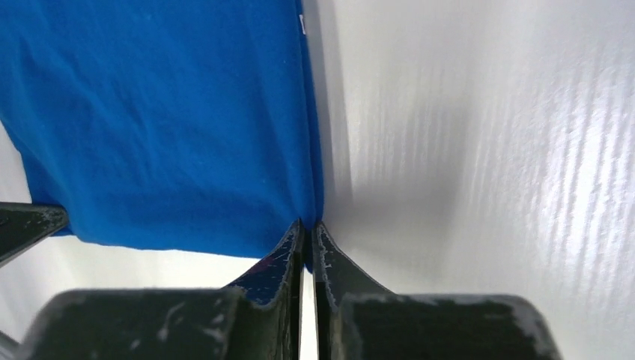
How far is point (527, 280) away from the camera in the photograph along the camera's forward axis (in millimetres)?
117

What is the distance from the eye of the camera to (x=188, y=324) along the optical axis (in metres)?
0.03

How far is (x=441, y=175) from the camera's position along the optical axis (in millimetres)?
120

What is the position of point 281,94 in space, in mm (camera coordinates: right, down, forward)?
(-15, -36, 134)

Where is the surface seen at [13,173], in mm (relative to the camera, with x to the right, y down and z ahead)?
(-273, -8, 286)

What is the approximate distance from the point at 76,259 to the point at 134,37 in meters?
0.22

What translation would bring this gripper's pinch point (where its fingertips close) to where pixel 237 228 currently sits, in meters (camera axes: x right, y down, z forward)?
(-0.038, 0.003, 0.019)

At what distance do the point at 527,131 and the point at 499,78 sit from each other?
1.9 cm

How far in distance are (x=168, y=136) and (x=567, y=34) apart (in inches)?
6.76

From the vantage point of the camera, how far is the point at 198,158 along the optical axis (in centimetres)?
16.6

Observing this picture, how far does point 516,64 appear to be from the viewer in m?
0.10

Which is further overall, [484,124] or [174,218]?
[174,218]

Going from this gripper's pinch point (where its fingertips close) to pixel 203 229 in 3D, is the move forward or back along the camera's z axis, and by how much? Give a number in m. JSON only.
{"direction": "forward", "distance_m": 0.032}

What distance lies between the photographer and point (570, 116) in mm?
97

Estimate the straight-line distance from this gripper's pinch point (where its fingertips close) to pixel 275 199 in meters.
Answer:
0.02

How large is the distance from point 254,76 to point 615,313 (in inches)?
6.21

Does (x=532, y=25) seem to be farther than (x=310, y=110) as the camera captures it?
No

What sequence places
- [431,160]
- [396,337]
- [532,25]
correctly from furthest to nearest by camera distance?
1. [431,160]
2. [532,25]
3. [396,337]

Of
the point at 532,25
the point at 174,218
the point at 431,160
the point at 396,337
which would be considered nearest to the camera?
the point at 396,337

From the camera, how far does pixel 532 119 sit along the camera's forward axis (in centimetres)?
10.2

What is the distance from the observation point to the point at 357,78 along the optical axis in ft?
0.41

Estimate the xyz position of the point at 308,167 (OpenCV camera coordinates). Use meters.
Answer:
(-0.004, -0.006, 0.139)

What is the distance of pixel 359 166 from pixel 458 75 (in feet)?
0.16

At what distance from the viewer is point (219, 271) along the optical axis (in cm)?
19.4

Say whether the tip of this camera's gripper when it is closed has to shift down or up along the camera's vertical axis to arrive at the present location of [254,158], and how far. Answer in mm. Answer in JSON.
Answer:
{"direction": "up", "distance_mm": 31}

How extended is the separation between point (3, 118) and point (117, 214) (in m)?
0.14

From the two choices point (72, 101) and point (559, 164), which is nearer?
point (559, 164)
